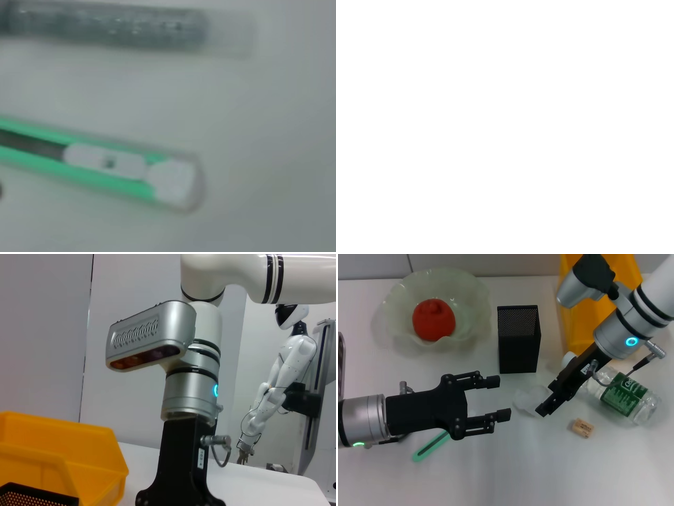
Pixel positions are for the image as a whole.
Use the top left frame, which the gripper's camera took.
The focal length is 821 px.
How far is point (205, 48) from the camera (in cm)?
30.0
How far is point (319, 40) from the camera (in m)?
0.286
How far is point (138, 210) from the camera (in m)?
0.281
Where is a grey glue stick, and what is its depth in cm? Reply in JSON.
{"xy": [95, 26], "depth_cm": 31.4}
